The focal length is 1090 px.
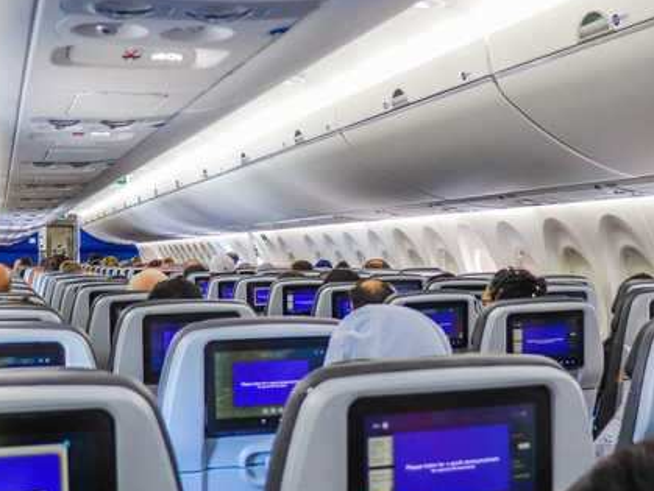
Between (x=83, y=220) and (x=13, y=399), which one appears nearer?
(x=13, y=399)

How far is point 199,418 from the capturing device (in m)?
3.85

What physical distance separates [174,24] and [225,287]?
4.90m

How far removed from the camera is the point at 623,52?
6377 mm

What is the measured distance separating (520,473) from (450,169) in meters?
8.53

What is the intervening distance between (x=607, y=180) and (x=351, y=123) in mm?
2879

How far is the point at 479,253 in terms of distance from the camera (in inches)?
632

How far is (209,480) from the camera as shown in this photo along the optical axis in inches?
156

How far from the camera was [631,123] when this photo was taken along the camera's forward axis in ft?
24.2

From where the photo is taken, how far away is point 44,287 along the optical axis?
49.0 feet

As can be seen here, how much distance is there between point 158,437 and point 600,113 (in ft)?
19.1

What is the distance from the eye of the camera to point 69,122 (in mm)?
11979

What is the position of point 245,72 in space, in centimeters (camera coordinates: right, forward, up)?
(-64, 865, 137)

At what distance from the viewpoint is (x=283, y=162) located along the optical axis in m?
14.5

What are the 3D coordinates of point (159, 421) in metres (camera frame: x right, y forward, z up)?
(-0.34, 2.23, -0.36)

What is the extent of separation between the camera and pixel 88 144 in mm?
14402

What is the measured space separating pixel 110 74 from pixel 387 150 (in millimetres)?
3441

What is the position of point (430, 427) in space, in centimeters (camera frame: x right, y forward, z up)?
(23, 244, -41)

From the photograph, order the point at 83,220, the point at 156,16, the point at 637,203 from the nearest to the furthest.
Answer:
the point at 156,16, the point at 637,203, the point at 83,220

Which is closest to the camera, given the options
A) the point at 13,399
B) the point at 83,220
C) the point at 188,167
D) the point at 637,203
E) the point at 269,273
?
the point at 13,399

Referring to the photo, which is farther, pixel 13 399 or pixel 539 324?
pixel 539 324

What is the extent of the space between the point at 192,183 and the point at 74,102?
9387mm

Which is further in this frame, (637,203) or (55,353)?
(637,203)
